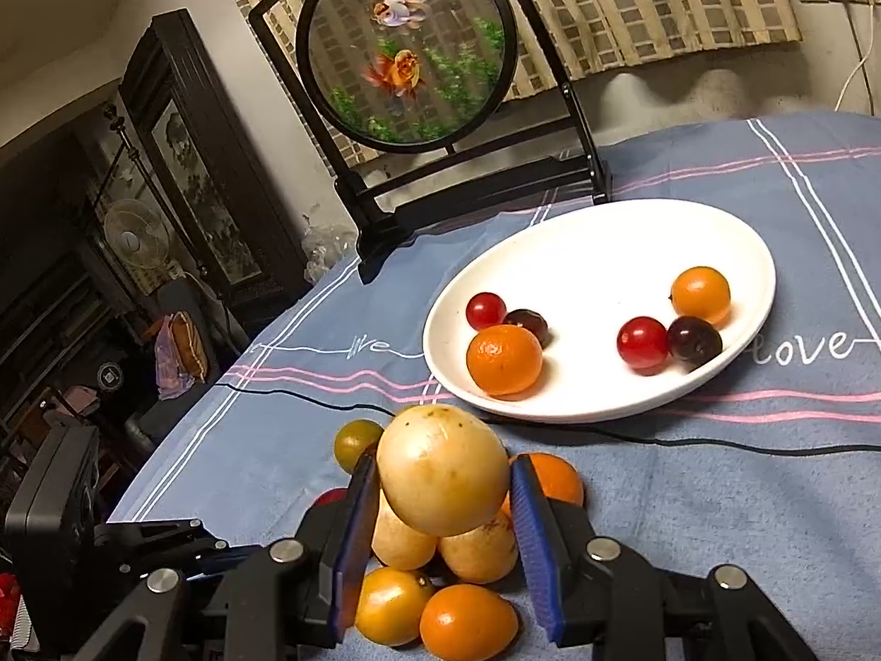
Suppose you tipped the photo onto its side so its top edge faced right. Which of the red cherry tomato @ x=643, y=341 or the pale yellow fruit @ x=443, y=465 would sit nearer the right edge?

the red cherry tomato

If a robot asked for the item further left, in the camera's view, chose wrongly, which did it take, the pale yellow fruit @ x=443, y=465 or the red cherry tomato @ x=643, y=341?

the red cherry tomato

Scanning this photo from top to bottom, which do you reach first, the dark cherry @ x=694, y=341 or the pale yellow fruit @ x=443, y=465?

the dark cherry

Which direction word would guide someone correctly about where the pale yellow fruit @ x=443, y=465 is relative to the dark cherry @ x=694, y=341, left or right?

left

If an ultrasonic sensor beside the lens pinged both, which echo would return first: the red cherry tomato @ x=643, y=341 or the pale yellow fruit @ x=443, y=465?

the pale yellow fruit

